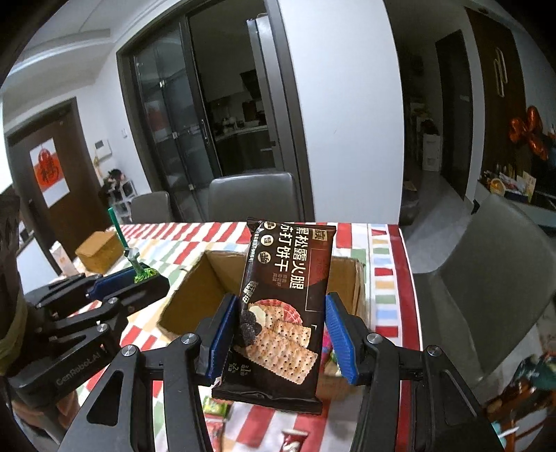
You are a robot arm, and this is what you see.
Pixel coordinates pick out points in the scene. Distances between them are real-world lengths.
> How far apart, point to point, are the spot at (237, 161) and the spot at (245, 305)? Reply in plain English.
Close to 371.5 centimetres.
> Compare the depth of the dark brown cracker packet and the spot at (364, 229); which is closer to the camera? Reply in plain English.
Pretty sure it's the dark brown cracker packet.
